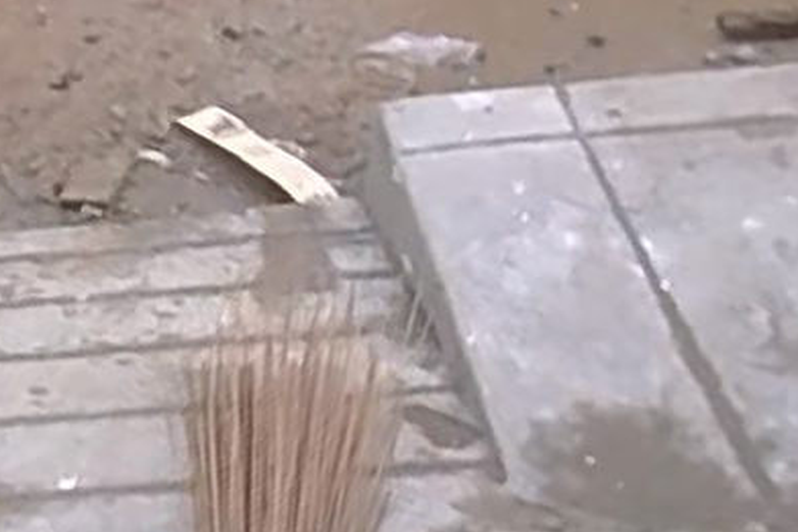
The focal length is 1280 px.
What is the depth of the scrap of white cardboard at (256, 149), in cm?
167.3
